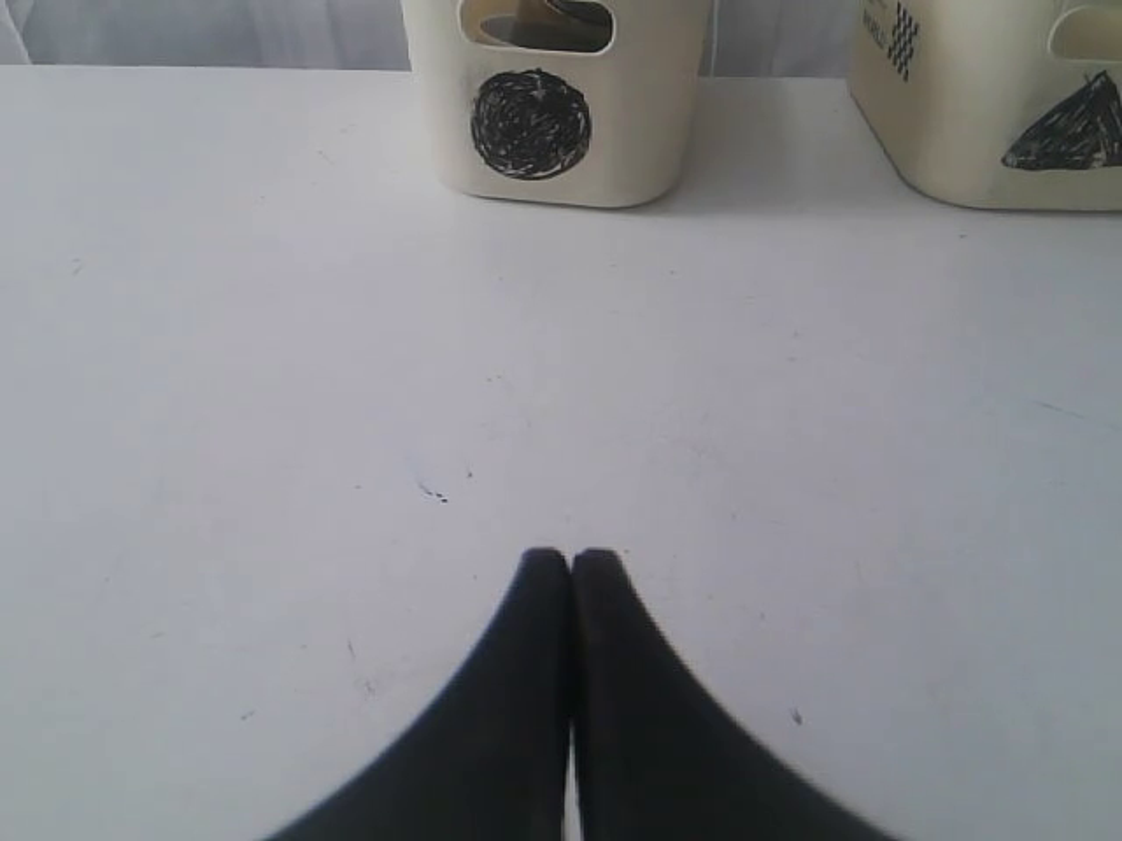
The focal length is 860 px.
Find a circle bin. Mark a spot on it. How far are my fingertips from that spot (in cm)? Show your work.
Where the fingertips would meet: pixel (569, 611), depth ≈ 12.0 cm
Circle bin: pixel (558, 100), depth ≈ 45.2 cm
Ahead = object depth - fingertip depth = 45.2 - 12.0 = 33.2 cm
Right of the fingertips ≈ -0.1 cm
Down from the fingertips ≈ -17.9 cm
Distance = √(ahead² + right² + down²) = √(33.2² + (-0.1)² + (-17.9)²) = 37.7 cm
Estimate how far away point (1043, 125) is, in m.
0.447
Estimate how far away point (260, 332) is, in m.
0.408
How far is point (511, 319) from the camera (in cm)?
42.1
